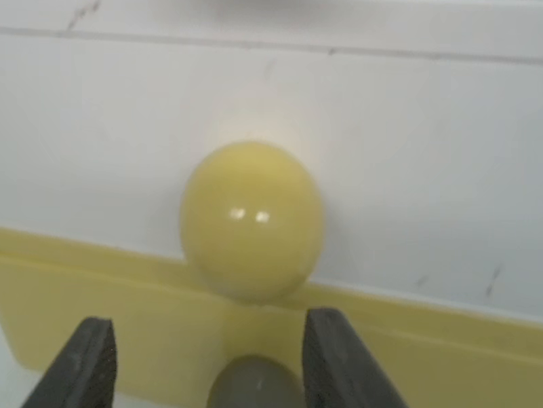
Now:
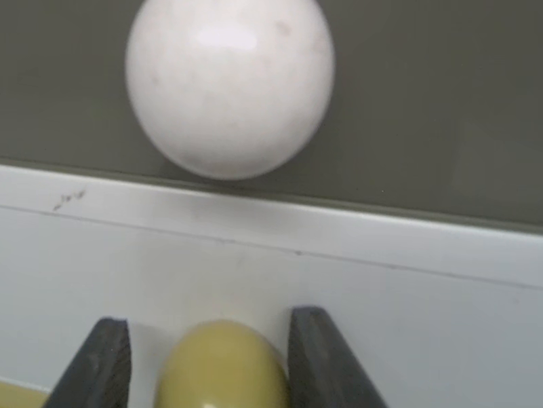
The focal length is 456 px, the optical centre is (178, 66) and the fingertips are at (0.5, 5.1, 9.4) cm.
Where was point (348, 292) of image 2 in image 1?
[385, 92]
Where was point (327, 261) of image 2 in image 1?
[364, 57]
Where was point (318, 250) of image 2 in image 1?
[354, 44]
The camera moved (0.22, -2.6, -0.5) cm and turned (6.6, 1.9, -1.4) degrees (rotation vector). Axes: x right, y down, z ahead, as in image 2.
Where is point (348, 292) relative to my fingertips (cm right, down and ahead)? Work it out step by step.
In image 1: (385, 92)
Lens distortion: small, but non-square pixels can throw off triangulation
Depth ~ 8.6 cm
Right of the camera ~ 3.2 cm
Down from the camera ~ 4.0 cm
Offset = (right, down, depth) - fingertips = (3.2, 4.0, 8.6) - (0.5, 5.1, 9.4) = (2.7, -1.1, -0.8) cm
Between the fingers? maybe
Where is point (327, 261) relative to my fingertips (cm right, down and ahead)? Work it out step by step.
In image 1: (364, 57)
Lens distortion: small, but non-square pixels can throw off triangulation
Depth ~ 8.5 cm
Right of the camera ~ 2.7 cm
Down from the camera ~ 3.4 cm
Offset = (right, down, depth) - fingertips = (2.7, 3.4, 8.5) - (0.5, 5.1, 9.4) = (2.2, -1.7, -0.9) cm
Between the fingers? no
